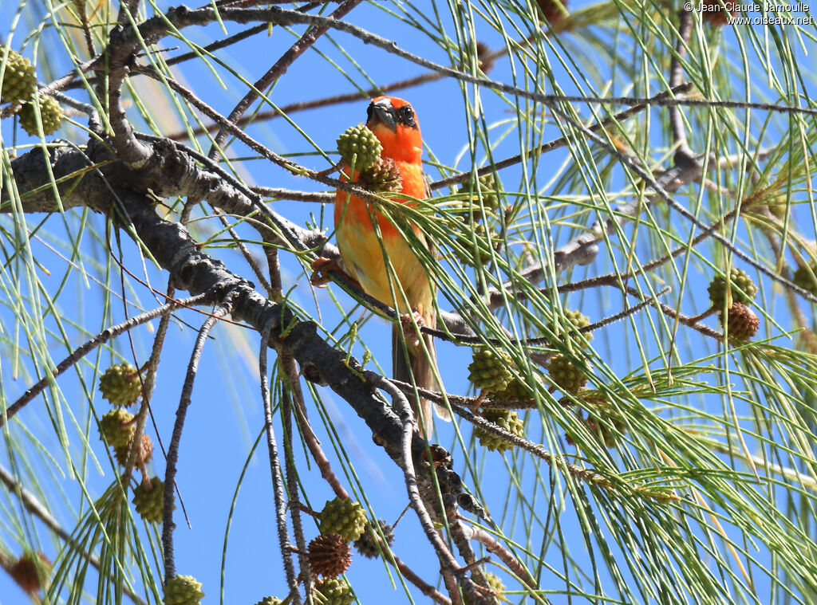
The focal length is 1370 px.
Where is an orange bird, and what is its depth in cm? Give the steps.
Pixel: (396, 248)
Edges: (376, 99), (426, 432)
Size in pixels = √((426 − 376)² + (432 − 99)²) = 337 px
Physical size ≈ 12.3 cm
Distance = focal length × physical size ÷ size in pixels = 1370 × 12.3 ÷ 337 = 50.0 cm
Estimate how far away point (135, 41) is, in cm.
34.6
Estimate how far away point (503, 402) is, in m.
0.369
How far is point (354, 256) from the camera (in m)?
0.467
